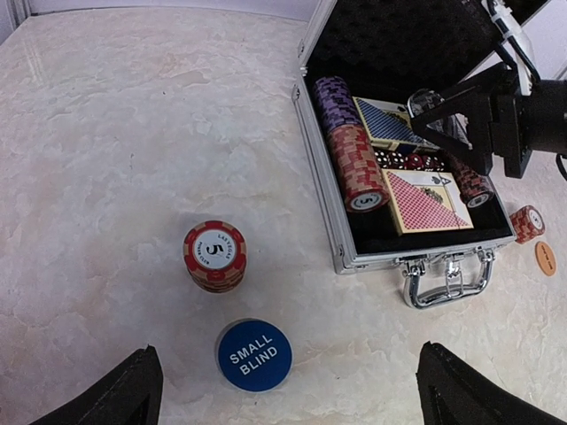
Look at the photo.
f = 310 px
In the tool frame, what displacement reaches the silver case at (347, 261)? Right by 1.7 in, down by 1.6 in and forward by 4.6 in.
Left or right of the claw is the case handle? Right.
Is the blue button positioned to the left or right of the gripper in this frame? Left.
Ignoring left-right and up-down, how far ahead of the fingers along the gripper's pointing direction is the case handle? 4.8 in.
